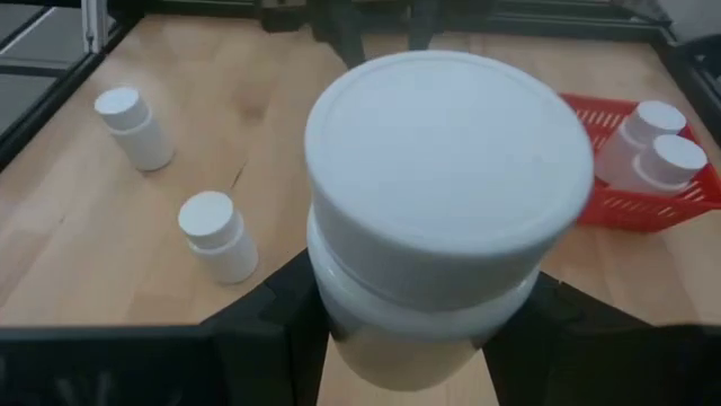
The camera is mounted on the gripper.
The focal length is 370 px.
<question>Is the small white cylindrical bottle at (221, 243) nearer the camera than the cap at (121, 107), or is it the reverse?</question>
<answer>The small white cylindrical bottle is in front.</answer>
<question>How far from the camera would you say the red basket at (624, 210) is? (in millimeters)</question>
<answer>Around 290 millimeters.</answer>
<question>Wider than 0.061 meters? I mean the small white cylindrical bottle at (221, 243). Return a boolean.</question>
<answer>false</answer>
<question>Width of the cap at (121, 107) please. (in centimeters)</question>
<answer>Something like 3.5 centimeters.</answer>
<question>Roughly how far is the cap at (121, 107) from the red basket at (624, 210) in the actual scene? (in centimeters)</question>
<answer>Somewhere around 42.2 centimeters.</answer>
